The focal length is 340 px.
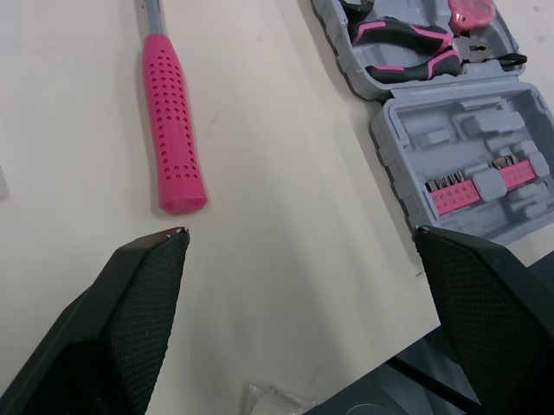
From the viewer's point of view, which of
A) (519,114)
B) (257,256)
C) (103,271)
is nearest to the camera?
(103,271)

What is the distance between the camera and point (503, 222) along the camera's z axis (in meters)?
0.248

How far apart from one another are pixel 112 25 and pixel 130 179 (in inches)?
3.80

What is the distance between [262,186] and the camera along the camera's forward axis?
0.652 feet

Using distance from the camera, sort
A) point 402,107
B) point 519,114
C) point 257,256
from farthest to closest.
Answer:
point 519,114, point 402,107, point 257,256

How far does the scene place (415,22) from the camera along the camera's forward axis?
27.3 centimetres

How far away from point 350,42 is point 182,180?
0.156 meters

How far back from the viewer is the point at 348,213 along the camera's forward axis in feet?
0.690

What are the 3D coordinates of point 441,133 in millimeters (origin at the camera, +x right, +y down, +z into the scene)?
(119, -52, 241)

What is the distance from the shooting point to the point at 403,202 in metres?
0.223

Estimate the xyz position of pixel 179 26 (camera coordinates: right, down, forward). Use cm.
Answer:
(-6.0, -11.3, 21.3)

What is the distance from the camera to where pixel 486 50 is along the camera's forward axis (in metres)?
0.288

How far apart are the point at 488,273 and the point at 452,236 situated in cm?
2.0

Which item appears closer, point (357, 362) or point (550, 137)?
point (357, 362)

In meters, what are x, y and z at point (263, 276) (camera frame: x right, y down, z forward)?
(-0.007, 0.038, 0.184)

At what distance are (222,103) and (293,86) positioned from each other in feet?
0.166

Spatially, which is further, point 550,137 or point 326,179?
point 550,137

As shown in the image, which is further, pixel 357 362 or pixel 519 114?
pixel 519 114

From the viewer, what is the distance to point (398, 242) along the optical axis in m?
0.216

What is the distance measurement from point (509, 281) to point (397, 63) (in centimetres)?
23.3

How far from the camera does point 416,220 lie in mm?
217

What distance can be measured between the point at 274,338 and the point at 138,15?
20.4 cm

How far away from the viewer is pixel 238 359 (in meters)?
0.166
